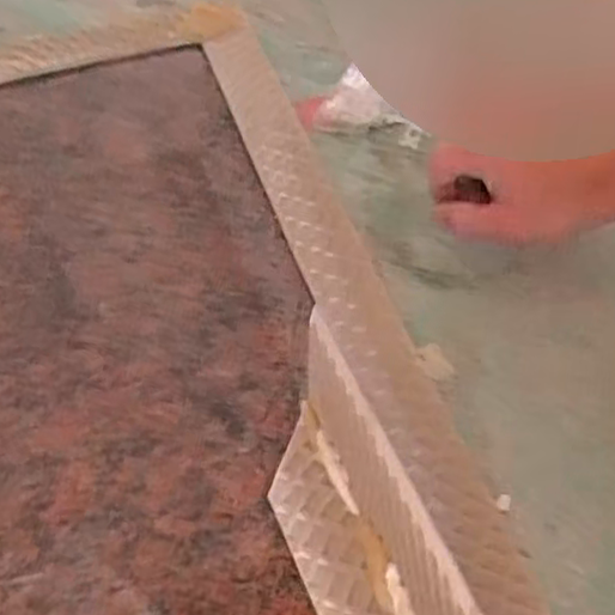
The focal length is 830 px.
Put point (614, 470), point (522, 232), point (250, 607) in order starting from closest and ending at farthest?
point (250, 607) < point (614, 470) < point (522, 232)

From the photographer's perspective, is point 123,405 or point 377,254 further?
point 377,254

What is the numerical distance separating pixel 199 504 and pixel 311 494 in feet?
0.217

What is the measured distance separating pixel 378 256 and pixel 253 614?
275 millimetres

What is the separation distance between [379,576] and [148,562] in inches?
5.07

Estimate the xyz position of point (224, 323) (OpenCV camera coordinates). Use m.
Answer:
(-0.056, 0.011, 0.557)

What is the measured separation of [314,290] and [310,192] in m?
0.090

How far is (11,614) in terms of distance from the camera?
1.459 feet

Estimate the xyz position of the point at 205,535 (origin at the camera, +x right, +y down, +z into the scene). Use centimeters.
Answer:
(-5.8, 13.0, 47.2)

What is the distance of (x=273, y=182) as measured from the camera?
0.629 m

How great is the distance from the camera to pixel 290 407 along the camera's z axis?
519mm

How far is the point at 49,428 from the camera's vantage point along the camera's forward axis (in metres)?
0.513

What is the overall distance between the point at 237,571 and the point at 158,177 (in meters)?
0.313

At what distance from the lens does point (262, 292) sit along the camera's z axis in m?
0.573

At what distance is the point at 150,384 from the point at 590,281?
31.7cm

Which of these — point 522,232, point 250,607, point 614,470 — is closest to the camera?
point 250,607

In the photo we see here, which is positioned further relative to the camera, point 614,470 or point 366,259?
point 366,259

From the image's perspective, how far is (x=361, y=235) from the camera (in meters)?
0.619

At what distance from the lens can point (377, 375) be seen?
0.527m

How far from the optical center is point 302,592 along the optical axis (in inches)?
17.86

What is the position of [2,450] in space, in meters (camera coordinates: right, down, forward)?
(-0.186, 0.087, 0.504)

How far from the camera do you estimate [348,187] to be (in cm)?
65.2

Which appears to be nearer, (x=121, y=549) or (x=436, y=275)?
(x=121, y=549)
